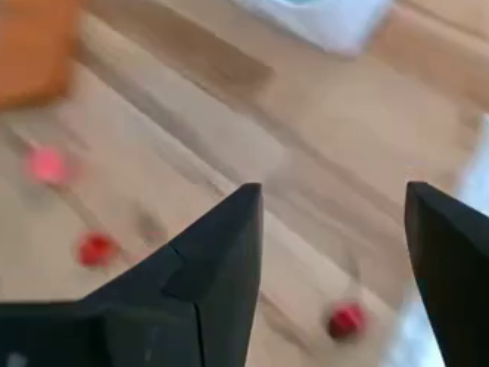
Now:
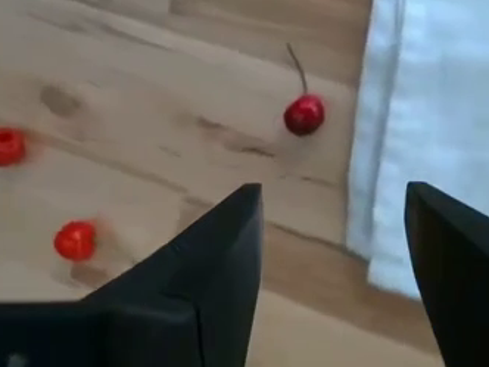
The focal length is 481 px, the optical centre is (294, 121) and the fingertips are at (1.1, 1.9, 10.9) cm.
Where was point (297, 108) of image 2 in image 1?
[339, 312]
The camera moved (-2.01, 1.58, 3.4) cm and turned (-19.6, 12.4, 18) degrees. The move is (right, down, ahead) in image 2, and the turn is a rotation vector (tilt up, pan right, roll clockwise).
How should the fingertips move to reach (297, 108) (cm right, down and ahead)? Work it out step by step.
In image 1: (339, 312)
Lens distortion: small
Corrected for the turn = (339, 312) rotated by (19.6, -12.4, -18) degrees = (264, 134)
Disparity in x = 264 - 297 = -33 px
Pixels from centre = 264 - 294 = -30 px
Depth = (focal length × move right - pixels from centre × move ahead) / disparity = (481 × (-2.01) - (-30) × 3.4) / (-33) = (-966.81 - (-102)) / (-33) = -864.81 / (-33) = 26.2 cm
Right of the camera = (x - centre x) × depth / focal length = (297 - 294) × 26.2 / 481 = 0.2 cm
Down from the camera = (y - centre y) × depth / focal length = (108 - 121) × 26.2 / 481 = -0.7 cm
From the fingertips = (right, down, depth) - fingertips = (0.2, -0.7, 26.2) - (1.1, 1.9, 10.9) = (-0.9, -2.6, 15.3) cm
Would closing now pinch that exact spot? no
